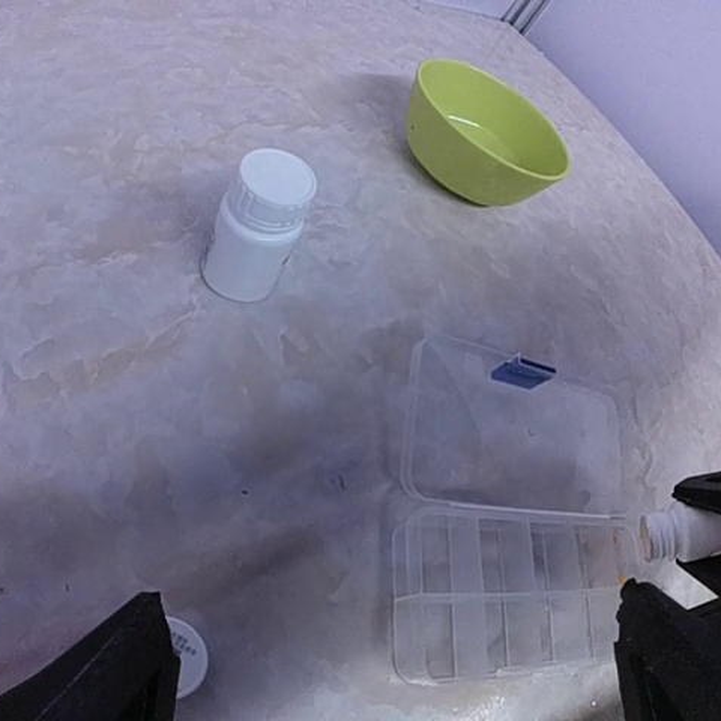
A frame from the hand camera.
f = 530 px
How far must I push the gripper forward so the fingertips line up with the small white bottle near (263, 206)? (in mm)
~113 millimeters
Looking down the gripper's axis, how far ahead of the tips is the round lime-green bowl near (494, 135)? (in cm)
~32 centimeters
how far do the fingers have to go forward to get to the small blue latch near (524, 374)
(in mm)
~155 millimeters
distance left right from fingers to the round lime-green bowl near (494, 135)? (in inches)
3 inches right
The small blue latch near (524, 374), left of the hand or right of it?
right
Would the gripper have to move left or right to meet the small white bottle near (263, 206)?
left
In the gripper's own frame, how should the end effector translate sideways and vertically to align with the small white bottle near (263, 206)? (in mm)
42 millimeters left; 59 millimeters up
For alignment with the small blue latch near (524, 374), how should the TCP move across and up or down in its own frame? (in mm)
64 millimeters right; 26 millimeters down
